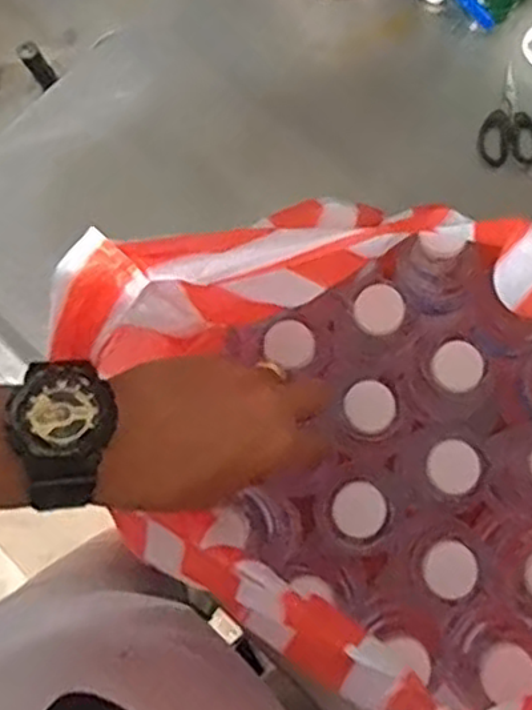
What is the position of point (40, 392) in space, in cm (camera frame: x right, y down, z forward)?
(-10.4, 1.5, 40.9)

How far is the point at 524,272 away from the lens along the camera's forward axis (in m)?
0.429

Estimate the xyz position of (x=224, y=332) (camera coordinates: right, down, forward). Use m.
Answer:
(-0.024, -0.016, 0.509)

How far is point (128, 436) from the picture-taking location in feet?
1.388

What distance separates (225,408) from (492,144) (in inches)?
16.78

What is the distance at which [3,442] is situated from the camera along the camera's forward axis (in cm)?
40.0

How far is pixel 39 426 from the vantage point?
404mm

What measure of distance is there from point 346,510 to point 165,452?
13.0 centimetres

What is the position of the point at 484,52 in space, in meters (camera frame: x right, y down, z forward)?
(0.216, -0.300, 0.767)

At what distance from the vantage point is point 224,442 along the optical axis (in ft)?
1.408

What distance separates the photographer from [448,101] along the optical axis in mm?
803

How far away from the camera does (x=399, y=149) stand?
33.01 inches

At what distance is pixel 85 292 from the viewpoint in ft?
1.275

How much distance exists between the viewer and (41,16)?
1190 millimetres
